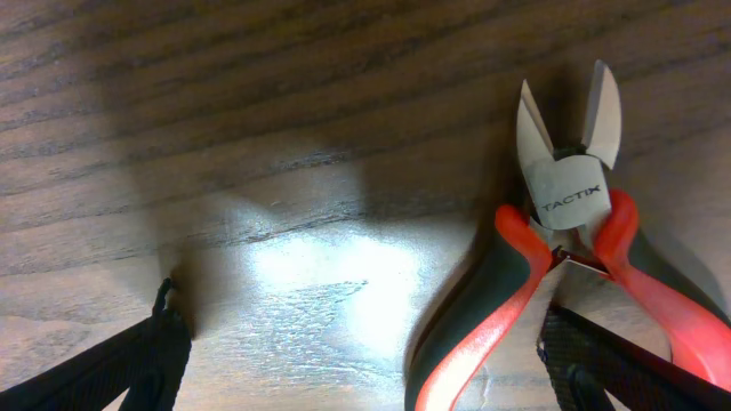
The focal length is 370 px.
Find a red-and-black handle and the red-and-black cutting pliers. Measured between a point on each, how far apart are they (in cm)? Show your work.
Red-and-black handle: pixel (471, 329), depth ≈ 8.0 cm
Red-and-black cutting pliers: pixel (589, 209), depth ≈ 6.8 cm
Gap across the image ≈ 3.2 cm
Depth gap = 8.0 - 6.8 = 1.2 cm
Total distance = sqrt(gap across the image^2 + depth gap^2) = sqrt(3.2^2 + 1.2^2) = 3.4 cm
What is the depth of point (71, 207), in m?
0.079
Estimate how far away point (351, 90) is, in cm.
6.7
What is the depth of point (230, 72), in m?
0.066
